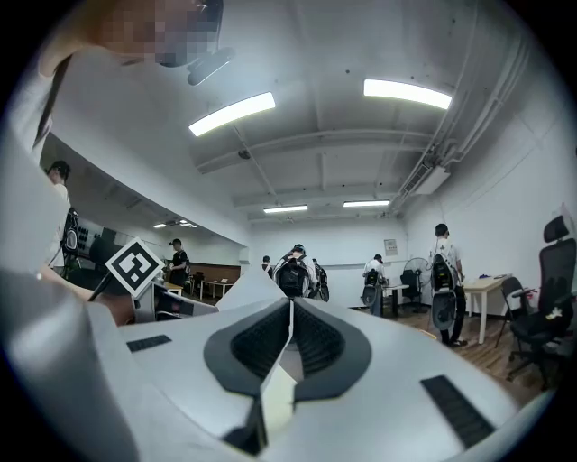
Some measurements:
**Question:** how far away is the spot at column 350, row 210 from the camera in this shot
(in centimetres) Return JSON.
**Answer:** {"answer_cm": 428.7}

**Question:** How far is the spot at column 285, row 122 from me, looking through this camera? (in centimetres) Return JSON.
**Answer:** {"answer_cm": 209.5}

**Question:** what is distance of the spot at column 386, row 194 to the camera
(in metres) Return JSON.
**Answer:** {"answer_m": 3.293}

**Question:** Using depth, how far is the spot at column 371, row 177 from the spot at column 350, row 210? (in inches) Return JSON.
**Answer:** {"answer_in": 54.6}

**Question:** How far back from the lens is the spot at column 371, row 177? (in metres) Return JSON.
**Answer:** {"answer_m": 3.106}

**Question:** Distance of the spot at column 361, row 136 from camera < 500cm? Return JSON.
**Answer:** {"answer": true}

